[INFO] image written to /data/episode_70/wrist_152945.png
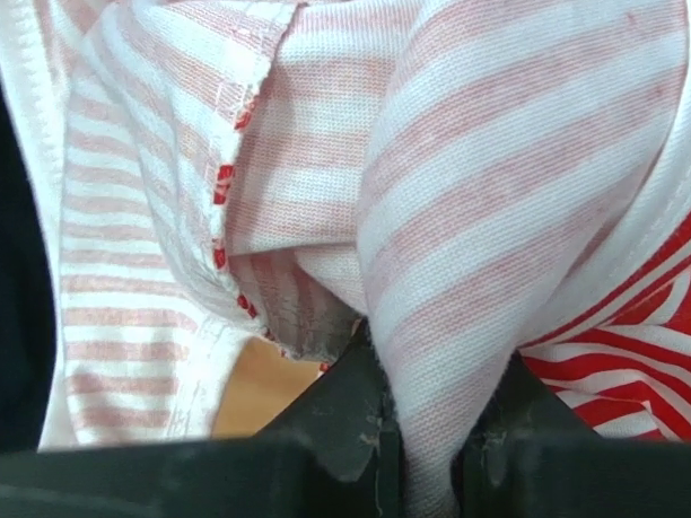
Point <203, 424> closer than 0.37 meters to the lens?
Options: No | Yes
Yes
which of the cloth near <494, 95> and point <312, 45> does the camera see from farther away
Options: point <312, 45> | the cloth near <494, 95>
point <312, 45>
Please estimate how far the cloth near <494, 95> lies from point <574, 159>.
0.013 meters
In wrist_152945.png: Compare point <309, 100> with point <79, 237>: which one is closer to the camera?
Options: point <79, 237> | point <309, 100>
point <309, 100>
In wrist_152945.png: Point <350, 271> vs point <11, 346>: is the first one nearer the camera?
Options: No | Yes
Yes
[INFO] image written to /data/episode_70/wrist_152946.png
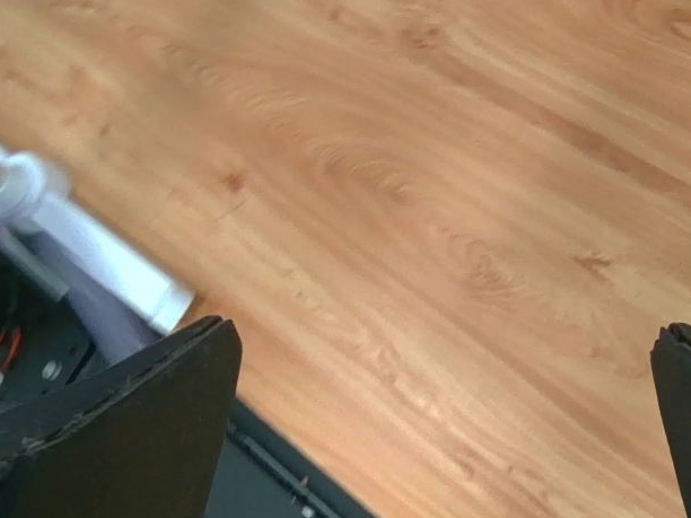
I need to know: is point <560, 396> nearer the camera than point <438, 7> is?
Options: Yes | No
Yes
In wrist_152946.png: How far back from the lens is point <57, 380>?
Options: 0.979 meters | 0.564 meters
0.564 meters
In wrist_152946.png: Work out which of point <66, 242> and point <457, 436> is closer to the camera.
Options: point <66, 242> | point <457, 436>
point <457, 436>
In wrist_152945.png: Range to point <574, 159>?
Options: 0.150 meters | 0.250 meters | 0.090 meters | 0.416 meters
0.090 meters
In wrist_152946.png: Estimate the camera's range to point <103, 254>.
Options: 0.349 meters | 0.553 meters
0.553 meters
